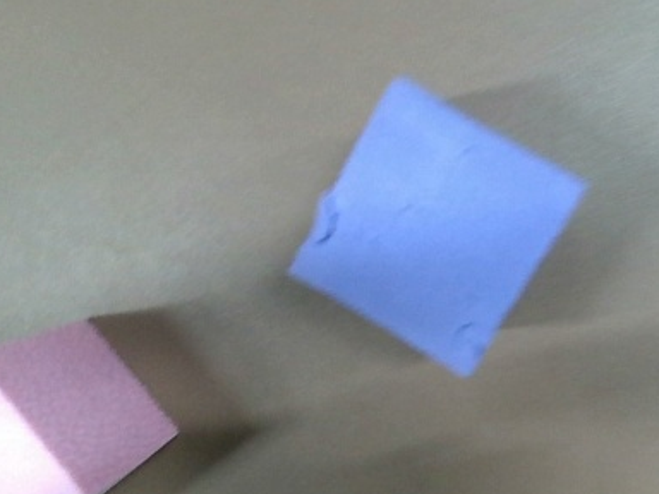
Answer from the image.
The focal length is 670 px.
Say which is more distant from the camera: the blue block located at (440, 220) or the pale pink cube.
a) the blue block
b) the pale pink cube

b)

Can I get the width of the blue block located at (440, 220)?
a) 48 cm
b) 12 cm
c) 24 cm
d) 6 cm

d)

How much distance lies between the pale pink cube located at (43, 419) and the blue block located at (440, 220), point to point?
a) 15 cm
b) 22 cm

a)

